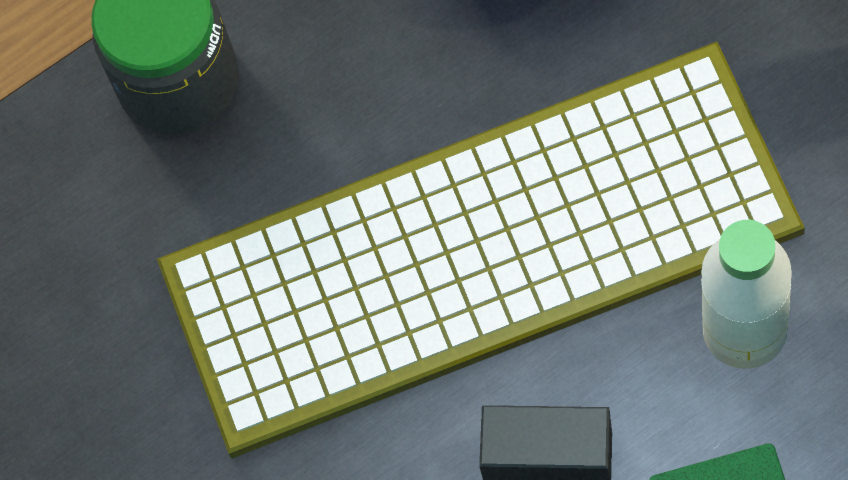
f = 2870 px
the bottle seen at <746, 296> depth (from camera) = 156cm
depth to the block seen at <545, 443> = 159cm
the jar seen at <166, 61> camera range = 165cm
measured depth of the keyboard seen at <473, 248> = 168cm
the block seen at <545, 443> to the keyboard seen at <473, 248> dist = 14cm
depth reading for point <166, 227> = 172cm
